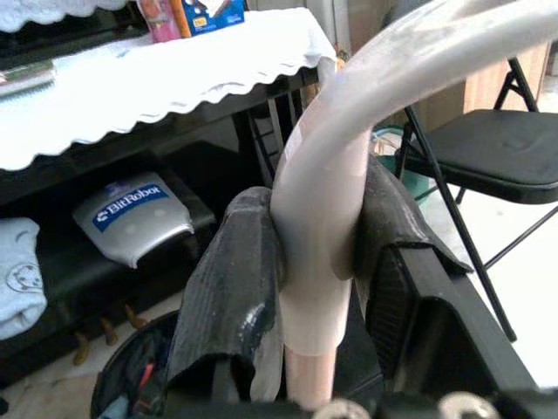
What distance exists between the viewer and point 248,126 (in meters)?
1.039

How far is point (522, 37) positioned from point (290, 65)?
69.3cm

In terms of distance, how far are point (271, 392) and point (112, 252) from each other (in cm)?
62.1

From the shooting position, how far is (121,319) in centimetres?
103.3

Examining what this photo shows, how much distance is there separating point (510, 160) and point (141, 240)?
78.1cm

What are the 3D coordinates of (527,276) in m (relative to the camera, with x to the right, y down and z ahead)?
(0.665, 0.196, 0.943)

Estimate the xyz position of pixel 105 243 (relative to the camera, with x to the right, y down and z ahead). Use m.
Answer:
(-0.314, 0.070, 0.622)

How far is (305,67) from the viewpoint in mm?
734

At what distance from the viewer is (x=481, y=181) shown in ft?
2.478

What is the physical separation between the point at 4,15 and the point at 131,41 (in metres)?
0.239

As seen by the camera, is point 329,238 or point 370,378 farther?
point 370,378

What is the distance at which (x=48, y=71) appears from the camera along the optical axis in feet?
1.681

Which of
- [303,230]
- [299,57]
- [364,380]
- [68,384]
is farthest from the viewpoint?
[68,384]

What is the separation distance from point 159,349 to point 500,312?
0.738 m

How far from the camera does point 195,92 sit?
24.64 inches

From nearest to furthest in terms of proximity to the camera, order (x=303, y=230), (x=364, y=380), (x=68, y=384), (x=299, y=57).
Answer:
(x=303, y=230) → (x=364, y=380) → (x=299, y=57) → (x=68, y=384)

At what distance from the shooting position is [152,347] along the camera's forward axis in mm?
653

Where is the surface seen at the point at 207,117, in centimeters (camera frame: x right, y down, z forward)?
(-14.1, -16.3, 66.2)

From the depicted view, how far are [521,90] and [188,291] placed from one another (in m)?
1.152

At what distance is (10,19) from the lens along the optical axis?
2.233 ft

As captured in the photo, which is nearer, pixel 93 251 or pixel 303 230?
pixel 303 230

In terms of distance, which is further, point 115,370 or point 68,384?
point 68,384

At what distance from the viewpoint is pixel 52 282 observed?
0.584 metres
